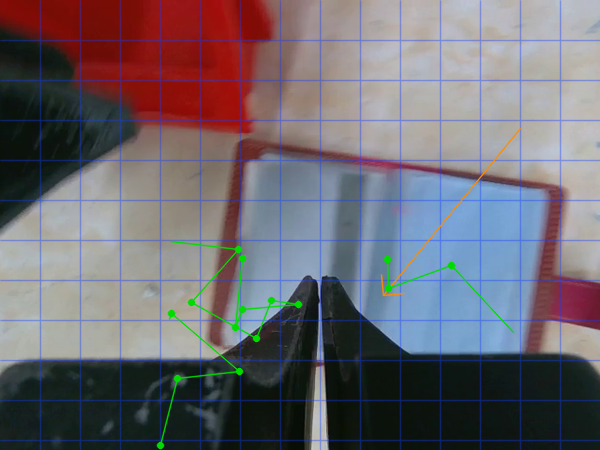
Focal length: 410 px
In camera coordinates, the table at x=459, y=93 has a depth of 19.1 centimetres.
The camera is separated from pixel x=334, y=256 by 19.9 centimetres.
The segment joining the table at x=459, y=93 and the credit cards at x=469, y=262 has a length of 8.2 centimetres.
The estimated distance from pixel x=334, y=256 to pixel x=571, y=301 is 11.3 centimetres.
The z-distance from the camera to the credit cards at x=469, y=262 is 17.9 centimetres.
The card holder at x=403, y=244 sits 18.4 centimetres from the camera.
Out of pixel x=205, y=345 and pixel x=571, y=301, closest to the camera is pixel x=571, y=301.
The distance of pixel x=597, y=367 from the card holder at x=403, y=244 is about 11.0 centimetres.
